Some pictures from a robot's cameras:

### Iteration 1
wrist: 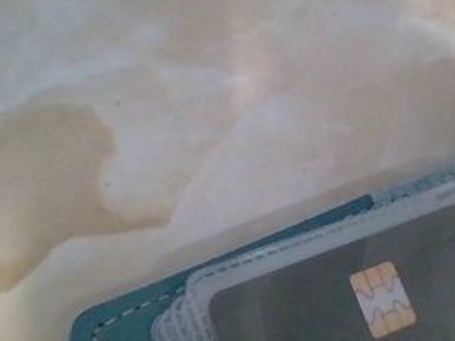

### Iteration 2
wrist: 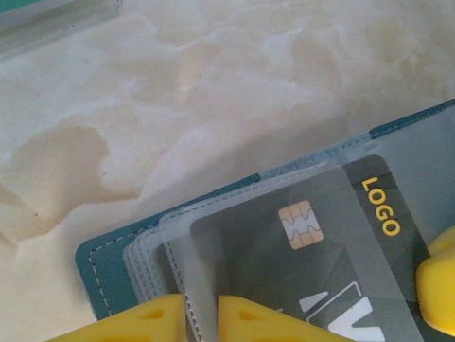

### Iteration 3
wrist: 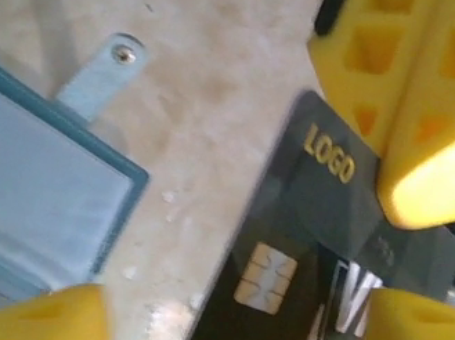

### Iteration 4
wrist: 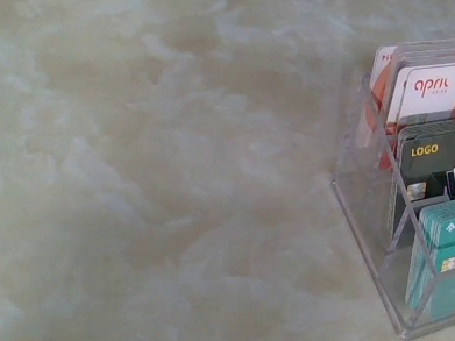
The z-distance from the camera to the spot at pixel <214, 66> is 29.5 cm.
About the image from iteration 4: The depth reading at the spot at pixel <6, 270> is 21.0 cm.
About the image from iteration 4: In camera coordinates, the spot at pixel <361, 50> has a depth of 32.4 cm.
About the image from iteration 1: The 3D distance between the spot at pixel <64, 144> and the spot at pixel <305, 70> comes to 4.8 cm.
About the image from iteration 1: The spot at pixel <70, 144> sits 10.9 cm from the camera.
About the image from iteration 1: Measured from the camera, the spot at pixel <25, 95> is 11.0 cm away.
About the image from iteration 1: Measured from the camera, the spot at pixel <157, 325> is 9.9 cm away.
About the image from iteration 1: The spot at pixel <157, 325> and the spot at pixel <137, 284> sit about 0.9 cm from each other.
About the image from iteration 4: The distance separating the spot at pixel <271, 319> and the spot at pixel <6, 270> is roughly 12.2 cm.
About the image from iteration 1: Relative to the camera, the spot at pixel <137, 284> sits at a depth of 10.5 cm.
